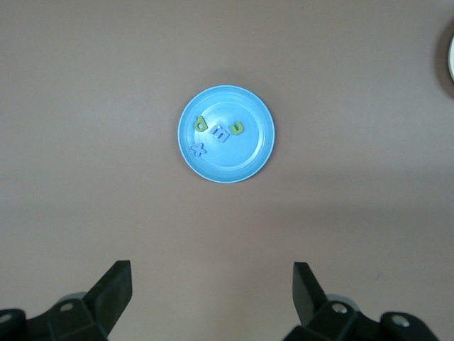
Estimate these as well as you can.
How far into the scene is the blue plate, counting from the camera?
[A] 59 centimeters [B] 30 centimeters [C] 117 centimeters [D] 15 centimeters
A
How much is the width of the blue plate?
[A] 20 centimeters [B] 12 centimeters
A
